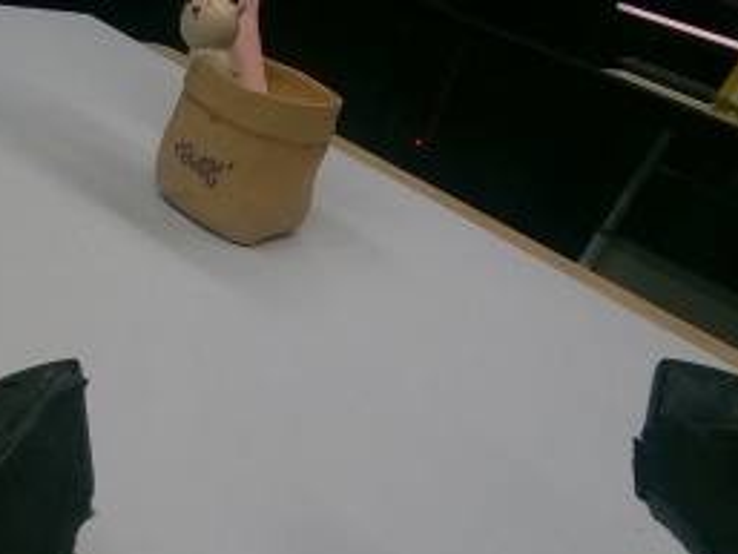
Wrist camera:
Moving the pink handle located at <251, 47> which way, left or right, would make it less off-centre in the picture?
right
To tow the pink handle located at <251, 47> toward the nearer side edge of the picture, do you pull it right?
no
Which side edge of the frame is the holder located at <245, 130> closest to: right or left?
left
